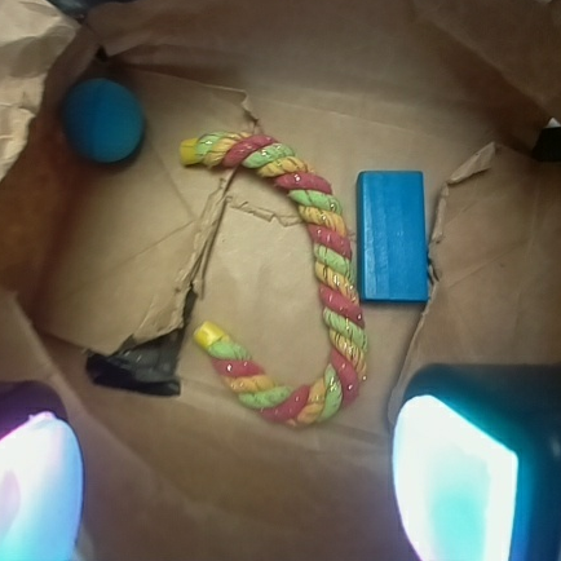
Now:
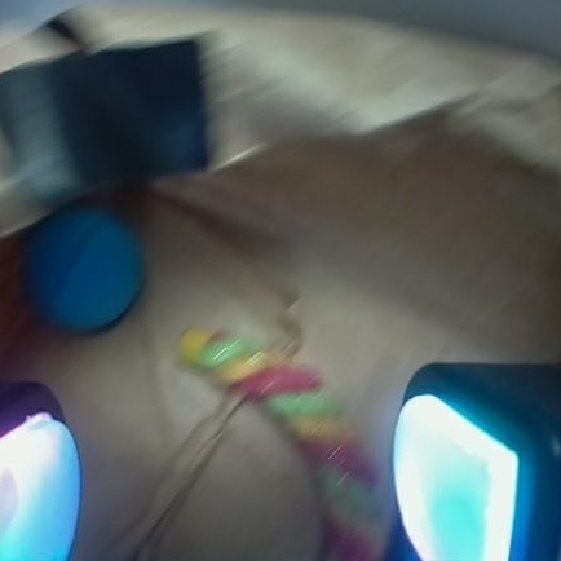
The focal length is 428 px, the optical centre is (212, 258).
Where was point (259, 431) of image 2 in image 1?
[248, 191]
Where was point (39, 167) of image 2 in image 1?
[74, 2]
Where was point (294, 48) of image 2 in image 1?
out of view
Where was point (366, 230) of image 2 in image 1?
[281, 37]
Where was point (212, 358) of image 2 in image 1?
[203, 148]
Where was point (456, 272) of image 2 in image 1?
[348, 44]
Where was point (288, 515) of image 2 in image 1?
[282, 235]
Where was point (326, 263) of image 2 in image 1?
[264, 72]
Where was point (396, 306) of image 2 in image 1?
[319, 86]
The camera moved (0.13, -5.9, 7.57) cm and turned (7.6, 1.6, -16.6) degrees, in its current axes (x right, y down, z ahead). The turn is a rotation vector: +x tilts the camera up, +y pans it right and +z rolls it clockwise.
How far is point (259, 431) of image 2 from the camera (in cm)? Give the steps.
In image 1: (248, 191)
Lens distortion: small
Corrected for the turn = (248, 191) rotated by (-7.6, -1.6, 16.6) degrees = (245, 259)
Disparity in y = 259 - 431 = -172 px
Pixels from centre = 259 - 258 = 1 px
Depth = (focal length * move down - pixels from centre * move ahead) / disparity = (428 * (-5.9) - 1 * 7.57) / (-172) = (-2525.2 - 7.57) / (-172) = -2532.77 / (-172) = 14.7 cm
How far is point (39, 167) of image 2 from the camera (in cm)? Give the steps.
In image 1: (74, 2)
Lens distortion: too large to triangulate
Depth ≈ 6.4 cm
